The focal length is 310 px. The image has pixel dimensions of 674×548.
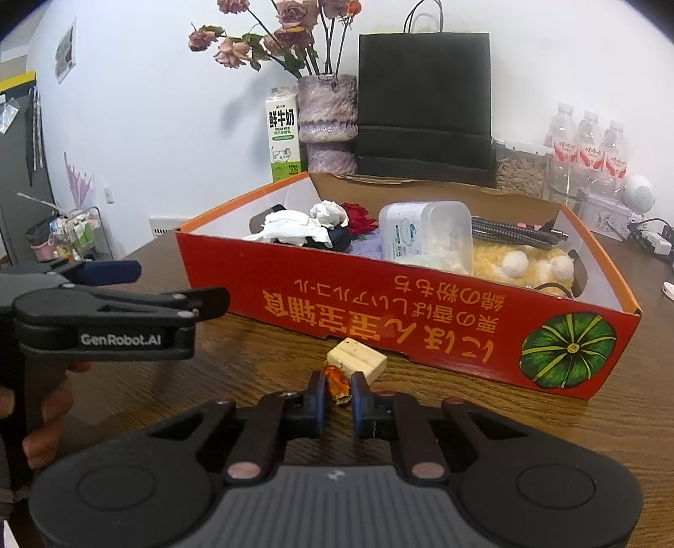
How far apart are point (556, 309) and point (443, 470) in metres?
0.123

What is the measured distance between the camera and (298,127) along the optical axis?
0.618m

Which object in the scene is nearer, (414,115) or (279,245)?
(279,245)

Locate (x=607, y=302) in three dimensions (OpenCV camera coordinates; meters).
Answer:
(0.177, -0.001, 0.149)

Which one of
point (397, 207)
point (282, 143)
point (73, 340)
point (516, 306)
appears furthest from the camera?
point (282, 143)

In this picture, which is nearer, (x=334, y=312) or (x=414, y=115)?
(x=334, y=312)

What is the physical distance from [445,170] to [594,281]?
0.412 meters

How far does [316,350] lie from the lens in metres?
0.215

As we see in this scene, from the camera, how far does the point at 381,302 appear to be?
179mm

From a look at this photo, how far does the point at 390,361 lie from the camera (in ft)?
0.662

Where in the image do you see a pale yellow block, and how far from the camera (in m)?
(357, 357), 0.188 m

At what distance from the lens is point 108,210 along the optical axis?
1.293 m

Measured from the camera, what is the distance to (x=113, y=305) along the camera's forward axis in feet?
0.353

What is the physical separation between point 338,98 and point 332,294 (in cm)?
52.6

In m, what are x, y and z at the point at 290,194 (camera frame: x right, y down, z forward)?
(-0.058, -0.134, 0.362)

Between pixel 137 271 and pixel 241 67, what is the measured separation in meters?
0.779

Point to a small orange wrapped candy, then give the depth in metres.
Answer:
(337, 382), 0.166 metres

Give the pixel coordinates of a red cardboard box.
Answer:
[421,312]

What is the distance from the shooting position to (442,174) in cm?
52.4

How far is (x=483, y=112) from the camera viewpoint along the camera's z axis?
1.404 feet
